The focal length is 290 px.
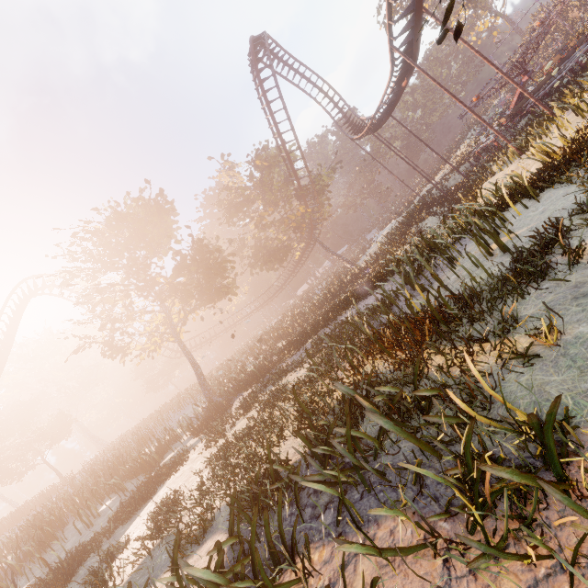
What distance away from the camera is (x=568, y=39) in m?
34.9

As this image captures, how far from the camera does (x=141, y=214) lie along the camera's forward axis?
2084 cm

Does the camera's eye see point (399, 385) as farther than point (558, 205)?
No

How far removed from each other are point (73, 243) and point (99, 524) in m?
14.8

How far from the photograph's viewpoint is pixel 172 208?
21.0m

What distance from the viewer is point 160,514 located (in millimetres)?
7711

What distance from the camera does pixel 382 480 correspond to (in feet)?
11.2

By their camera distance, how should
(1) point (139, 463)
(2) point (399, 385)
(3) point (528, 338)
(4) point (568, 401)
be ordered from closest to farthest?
1. (4) point (568, 401)
2. (3) point (528, 338)
3. (2) point (399, 385)
4. (1) point (139, 463)

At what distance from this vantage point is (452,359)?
13.6 feet

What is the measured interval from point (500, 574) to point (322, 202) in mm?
35637

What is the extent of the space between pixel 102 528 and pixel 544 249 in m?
15.3

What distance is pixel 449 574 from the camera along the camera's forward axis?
213cm

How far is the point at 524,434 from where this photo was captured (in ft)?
8.19

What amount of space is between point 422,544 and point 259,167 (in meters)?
36.4

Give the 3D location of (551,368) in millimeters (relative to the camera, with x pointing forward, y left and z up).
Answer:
(3074, -2695, -783)

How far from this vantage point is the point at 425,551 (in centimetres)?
238

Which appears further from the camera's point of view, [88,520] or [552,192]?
[88,520]

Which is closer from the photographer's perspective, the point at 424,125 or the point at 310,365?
the point at 310,365

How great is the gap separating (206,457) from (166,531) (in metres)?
3.82

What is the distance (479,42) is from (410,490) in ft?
225

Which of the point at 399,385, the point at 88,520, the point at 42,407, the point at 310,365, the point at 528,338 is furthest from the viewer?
the point at 42,407

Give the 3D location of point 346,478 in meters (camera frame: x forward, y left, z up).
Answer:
(3.46, -0.62, -2.16)

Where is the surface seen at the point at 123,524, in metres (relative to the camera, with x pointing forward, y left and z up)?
(10.01, 5.80, -7.83)
